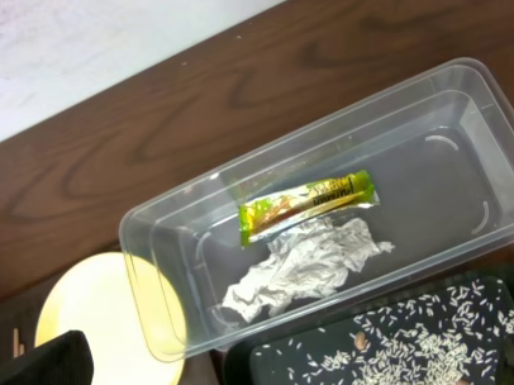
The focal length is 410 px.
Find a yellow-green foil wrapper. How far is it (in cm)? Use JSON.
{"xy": [280, 209], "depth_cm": 39.8}
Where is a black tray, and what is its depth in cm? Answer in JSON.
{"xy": [508, 283], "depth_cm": 35.2}
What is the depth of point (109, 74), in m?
0.498
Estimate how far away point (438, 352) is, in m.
0.357
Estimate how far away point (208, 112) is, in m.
0.470
